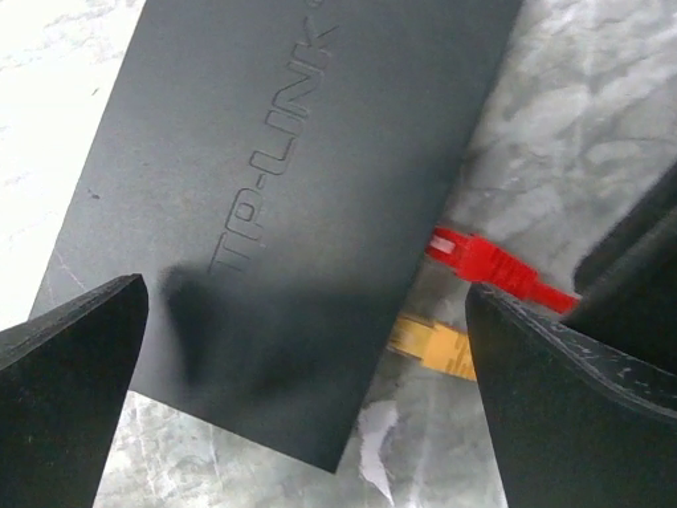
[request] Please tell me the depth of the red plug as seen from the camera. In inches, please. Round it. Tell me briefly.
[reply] Approximately 6 in.
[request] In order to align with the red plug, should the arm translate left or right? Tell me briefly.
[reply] Right!
